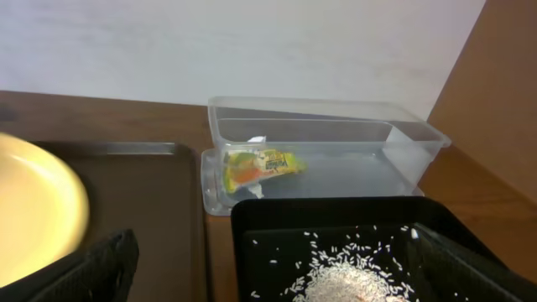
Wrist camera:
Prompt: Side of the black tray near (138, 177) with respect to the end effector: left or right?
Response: left

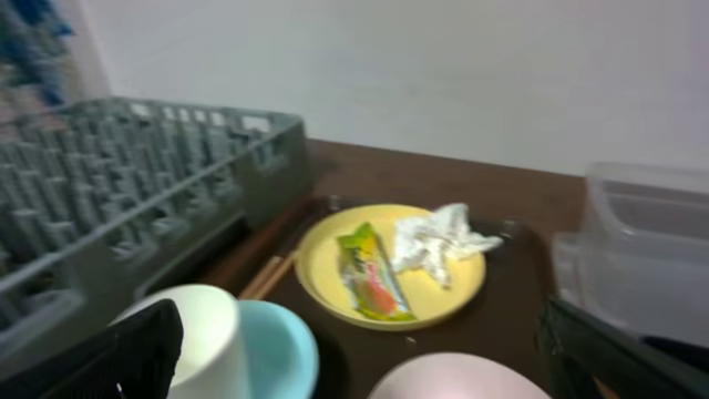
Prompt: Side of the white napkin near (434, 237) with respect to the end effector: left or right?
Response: right

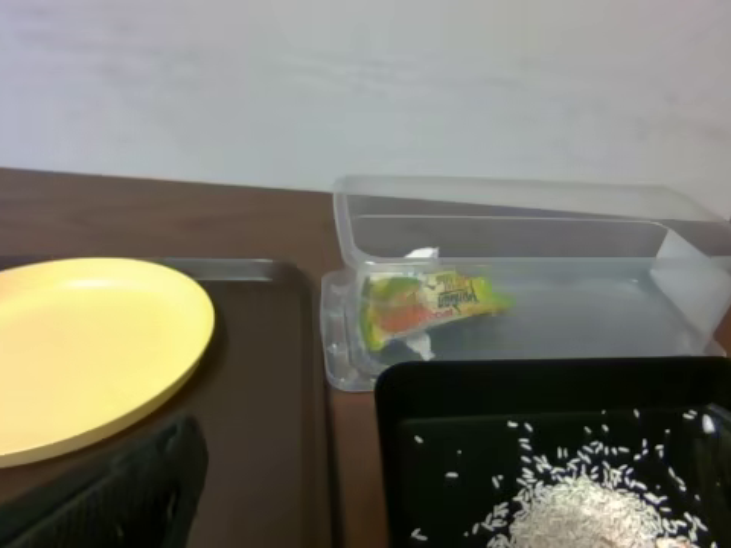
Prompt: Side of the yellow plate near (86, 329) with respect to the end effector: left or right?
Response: left

